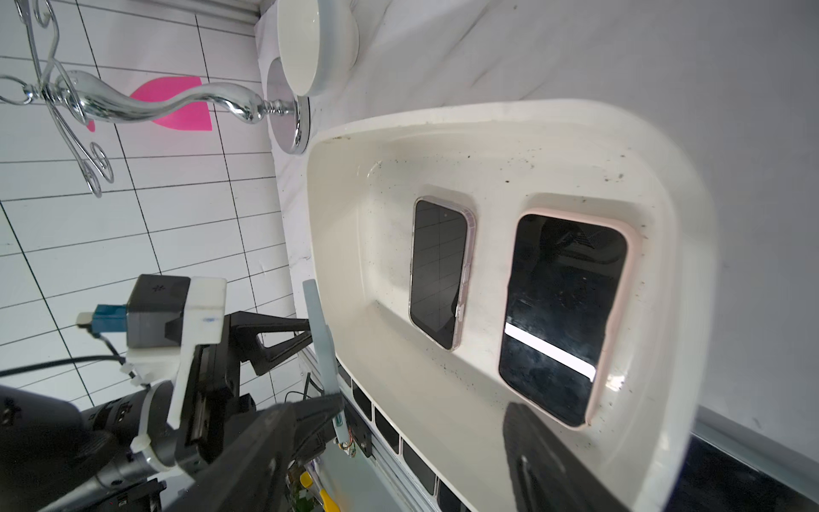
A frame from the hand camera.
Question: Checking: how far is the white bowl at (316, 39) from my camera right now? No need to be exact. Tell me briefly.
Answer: That's 11 inches.

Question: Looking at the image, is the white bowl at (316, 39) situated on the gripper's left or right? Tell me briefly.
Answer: Left, I think.

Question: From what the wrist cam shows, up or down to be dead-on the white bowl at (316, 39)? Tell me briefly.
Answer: Up, in its own frame.

